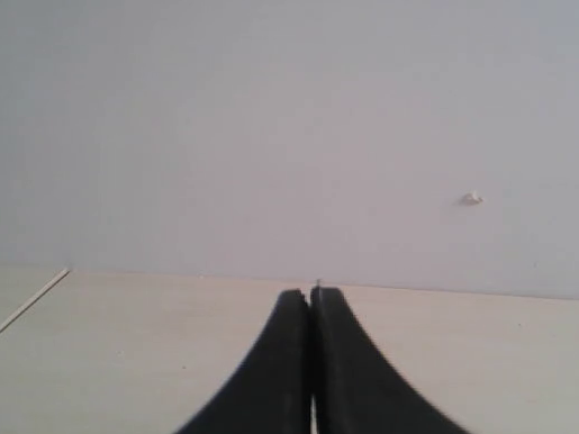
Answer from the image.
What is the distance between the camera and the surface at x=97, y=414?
49.2 cm
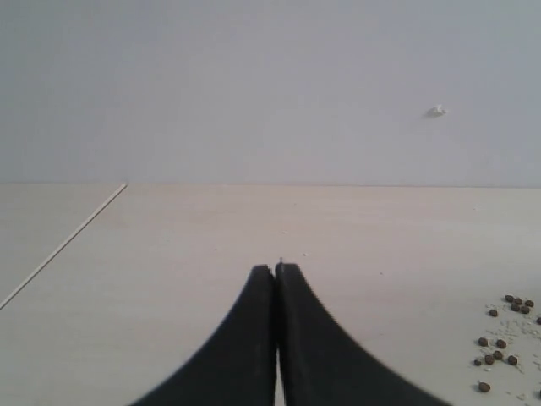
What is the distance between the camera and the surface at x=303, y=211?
63.1 cm
